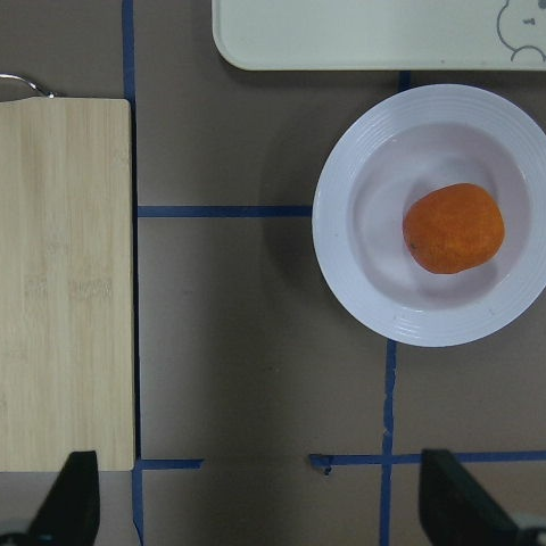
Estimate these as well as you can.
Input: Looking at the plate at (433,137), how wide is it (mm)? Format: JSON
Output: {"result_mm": 219}
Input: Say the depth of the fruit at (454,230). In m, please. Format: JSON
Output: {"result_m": 0.411}
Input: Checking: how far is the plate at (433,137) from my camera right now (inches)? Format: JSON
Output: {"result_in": 17.7}
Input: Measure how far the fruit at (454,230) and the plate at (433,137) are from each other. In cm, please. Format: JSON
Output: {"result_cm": 9.2}
